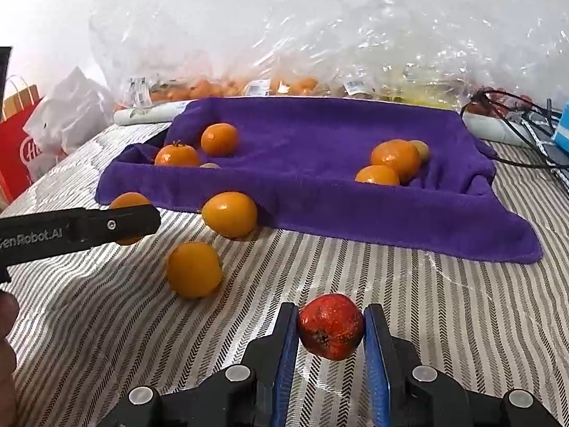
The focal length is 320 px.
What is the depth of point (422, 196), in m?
0.196
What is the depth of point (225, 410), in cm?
6.3
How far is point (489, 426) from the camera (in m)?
0.062
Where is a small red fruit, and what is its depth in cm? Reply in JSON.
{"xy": [330, 333], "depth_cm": 10.8}
